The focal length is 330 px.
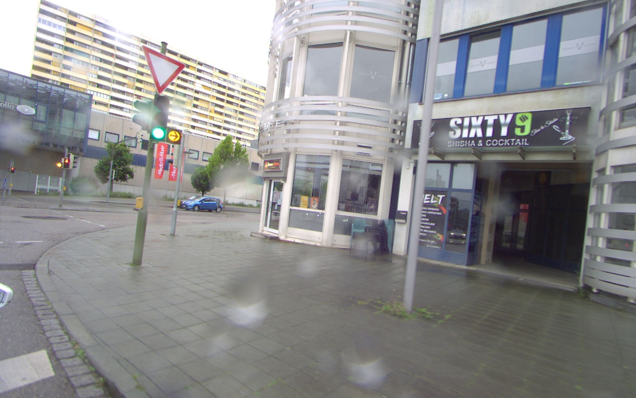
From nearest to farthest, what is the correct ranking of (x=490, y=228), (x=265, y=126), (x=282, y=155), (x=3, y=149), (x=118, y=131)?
(x=490, y=228) → (x=282, y=155) → (x=265, y=126) → (x=3, y=149) → (x=118, y=131)

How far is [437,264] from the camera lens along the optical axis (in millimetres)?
9721

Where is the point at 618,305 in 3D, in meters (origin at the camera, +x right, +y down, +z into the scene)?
(5.63, 1.77, 6.16)

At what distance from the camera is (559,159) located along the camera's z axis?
839cm

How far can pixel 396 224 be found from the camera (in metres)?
11.0

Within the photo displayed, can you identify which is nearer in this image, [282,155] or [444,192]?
[444,192]

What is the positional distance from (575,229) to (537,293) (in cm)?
1195

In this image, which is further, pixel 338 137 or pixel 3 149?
pixel 3 149

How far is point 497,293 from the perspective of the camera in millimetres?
6532

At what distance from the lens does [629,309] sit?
5944mm

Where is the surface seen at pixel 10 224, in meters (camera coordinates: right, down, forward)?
(-9.63, 0.48, 10.19)

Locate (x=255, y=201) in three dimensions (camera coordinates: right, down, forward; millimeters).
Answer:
(-12504, -1150, 64420)

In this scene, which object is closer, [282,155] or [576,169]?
[576,169]

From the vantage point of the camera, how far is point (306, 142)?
479 inches

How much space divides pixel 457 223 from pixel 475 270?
151cm

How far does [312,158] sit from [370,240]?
3.68 m

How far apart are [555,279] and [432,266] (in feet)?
11.5

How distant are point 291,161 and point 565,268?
10637 millimetres

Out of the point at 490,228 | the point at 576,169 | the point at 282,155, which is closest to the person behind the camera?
the point at 576,169

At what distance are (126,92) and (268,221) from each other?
797cm

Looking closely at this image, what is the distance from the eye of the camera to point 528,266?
1235cm

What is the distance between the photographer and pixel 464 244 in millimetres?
9970

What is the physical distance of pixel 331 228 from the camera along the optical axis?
11615 millimetres
